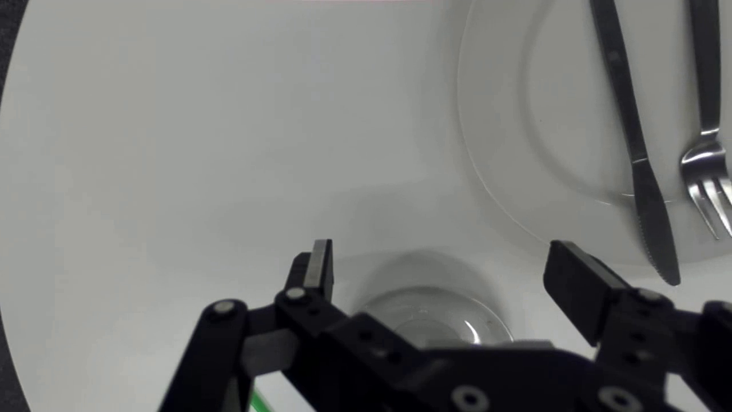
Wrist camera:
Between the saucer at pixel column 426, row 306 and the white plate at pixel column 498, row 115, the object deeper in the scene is the saucer.
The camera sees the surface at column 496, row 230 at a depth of 29 centimetres.
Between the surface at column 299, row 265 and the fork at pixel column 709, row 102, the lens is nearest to the surface at column 299, row 265.
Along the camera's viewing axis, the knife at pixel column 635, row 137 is 25 centimetres out.
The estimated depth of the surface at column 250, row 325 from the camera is 11 centimetres.
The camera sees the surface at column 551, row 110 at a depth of 26 centimetres.
